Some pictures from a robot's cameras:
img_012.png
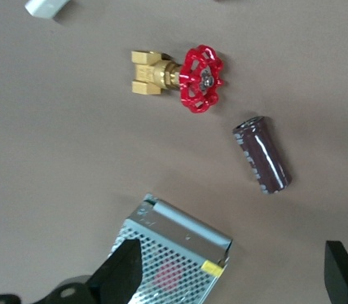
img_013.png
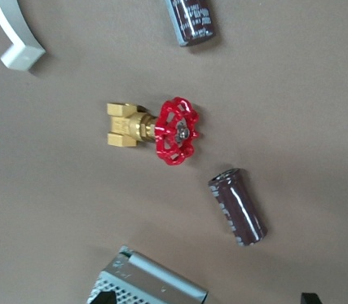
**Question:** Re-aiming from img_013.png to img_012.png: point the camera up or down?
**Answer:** down

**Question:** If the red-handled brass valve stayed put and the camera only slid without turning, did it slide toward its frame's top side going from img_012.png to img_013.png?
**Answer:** yes

